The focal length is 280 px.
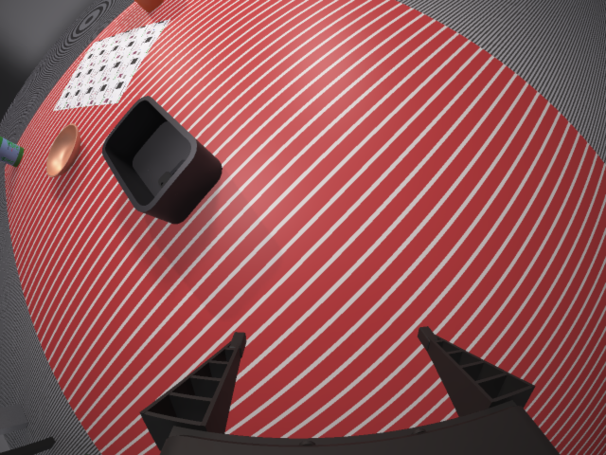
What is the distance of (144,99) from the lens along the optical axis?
0.28 m

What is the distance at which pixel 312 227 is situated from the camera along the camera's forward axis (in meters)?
0.27

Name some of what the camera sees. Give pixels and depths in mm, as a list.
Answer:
- bin [157, 154]: 322 mm
- bottle [10, 153]: 400 mm
- bowl [63, 151]: 375 mm
- key [169, 174]: 307 mm

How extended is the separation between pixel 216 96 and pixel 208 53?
0.10 meters

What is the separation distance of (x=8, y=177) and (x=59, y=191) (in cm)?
36.8

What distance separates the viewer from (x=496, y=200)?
0.24m

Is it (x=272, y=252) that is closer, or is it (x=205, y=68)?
(x=272, y=252)

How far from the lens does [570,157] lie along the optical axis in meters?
0.23

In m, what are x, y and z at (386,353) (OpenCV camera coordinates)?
(0.078, 0.116, 0.234)

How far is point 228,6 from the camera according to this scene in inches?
14.75

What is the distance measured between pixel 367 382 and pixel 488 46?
180.3 cm

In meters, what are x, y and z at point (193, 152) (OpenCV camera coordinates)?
(-0.104, -0.071, 0.245)

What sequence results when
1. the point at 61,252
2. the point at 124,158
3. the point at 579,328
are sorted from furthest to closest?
the point at 61,252 → the point at 124,158 → the point at 579,328

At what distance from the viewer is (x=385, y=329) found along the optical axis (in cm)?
23.8

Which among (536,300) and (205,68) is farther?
(205,68)

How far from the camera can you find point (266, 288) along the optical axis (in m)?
0.27

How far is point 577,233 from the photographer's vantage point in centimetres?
21.2

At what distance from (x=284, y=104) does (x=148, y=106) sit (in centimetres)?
17.4
